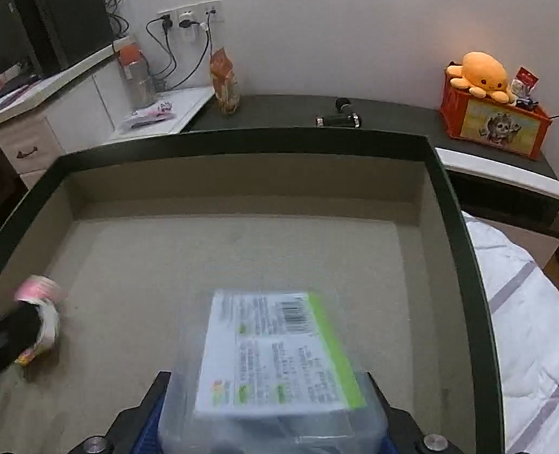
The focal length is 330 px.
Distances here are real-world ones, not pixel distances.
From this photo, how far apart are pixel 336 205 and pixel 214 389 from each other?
6.62 inches

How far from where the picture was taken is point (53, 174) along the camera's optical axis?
22.7 cm

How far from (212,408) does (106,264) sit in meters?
0.174

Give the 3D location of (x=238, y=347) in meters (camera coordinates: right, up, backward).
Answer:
(-0.013, -0.037, -0.099)

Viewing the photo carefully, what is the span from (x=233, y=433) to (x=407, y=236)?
0.561 feet

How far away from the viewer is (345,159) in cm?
21.3

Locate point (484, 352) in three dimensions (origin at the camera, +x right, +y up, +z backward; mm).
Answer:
(75, -41, -98)

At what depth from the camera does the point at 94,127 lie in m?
0.975

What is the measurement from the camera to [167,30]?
3.425ft

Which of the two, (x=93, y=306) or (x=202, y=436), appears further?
(x=93, y=306)

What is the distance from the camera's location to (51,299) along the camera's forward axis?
173mm

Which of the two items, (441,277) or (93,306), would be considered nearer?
(441,277)

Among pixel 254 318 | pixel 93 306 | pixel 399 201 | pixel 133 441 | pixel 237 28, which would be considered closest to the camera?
pixel 133 441

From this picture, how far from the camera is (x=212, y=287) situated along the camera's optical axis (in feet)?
0.625

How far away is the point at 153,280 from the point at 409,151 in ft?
0.600

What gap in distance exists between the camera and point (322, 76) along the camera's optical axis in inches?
43.18

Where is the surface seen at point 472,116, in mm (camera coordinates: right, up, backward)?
(564, 356, -839)

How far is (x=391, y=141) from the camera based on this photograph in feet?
0.659

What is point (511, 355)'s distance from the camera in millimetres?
141

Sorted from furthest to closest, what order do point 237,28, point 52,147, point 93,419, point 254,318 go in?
point 237,28
point 52,147
point 93,419
point 254,318

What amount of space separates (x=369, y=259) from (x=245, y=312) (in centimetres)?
10.5

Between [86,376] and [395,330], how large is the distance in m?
0.174

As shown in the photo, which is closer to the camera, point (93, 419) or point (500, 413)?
point (500, 413)
